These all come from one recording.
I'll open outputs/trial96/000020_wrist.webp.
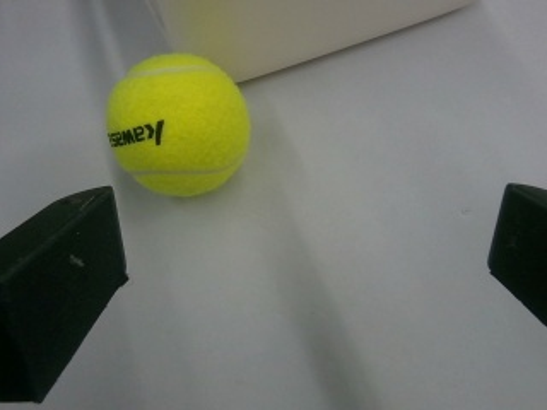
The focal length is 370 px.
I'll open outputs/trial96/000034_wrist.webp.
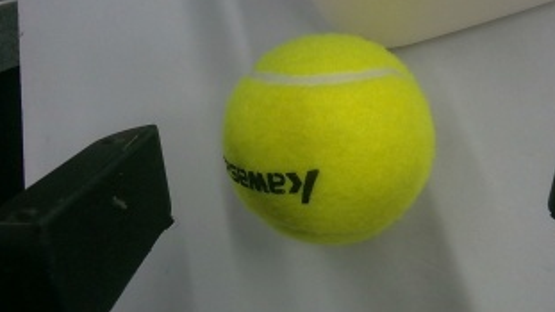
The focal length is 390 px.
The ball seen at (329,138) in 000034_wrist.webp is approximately 6.2 centimetres in width.
